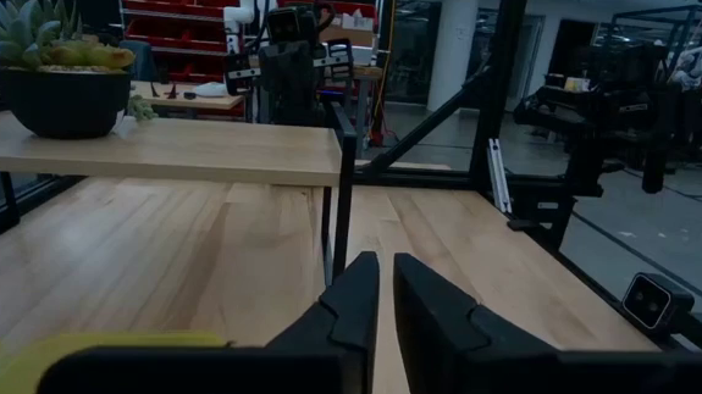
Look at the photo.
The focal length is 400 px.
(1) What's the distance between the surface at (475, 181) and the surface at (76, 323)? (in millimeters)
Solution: 643 mm.
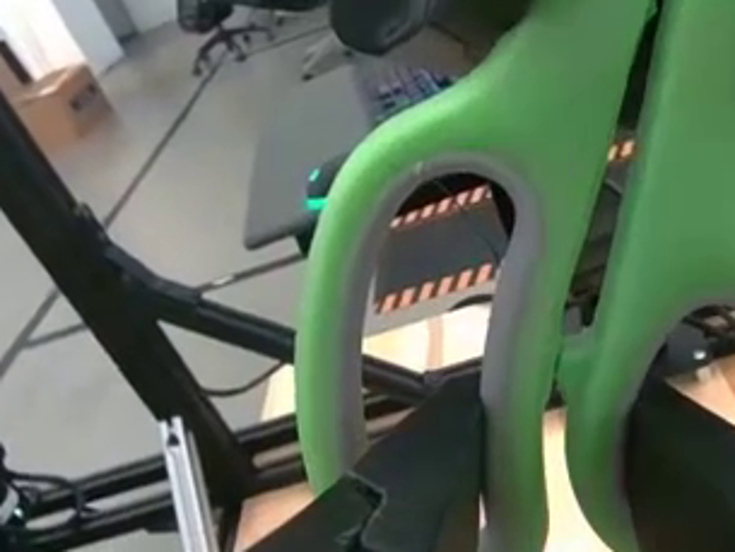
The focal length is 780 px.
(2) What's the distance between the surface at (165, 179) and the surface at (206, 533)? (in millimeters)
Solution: 3817 mm.
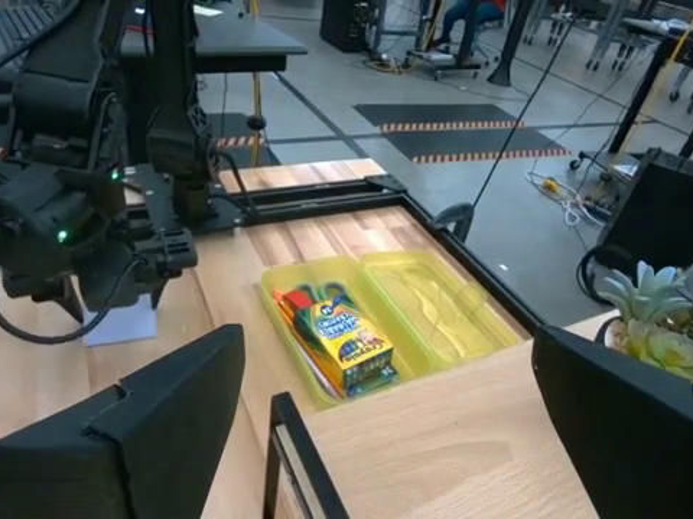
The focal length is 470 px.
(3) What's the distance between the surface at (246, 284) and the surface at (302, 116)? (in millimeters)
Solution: 3026 mm.
